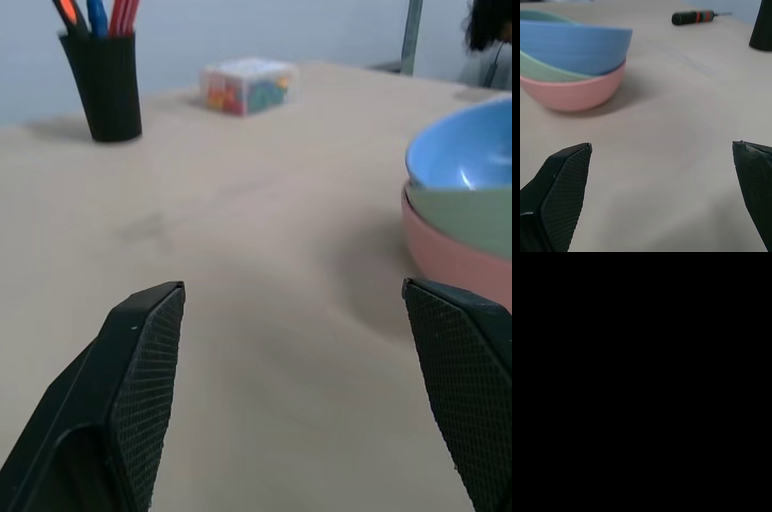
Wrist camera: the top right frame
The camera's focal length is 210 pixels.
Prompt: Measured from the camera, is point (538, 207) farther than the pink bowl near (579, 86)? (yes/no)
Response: no

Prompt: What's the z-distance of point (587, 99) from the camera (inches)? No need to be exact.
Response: 9 in.

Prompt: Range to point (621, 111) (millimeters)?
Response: 260 mm.

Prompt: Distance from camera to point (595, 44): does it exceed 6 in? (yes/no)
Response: yes

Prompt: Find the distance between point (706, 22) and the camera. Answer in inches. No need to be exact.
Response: Estimated at 25 in.

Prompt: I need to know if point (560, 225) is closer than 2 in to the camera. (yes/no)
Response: no

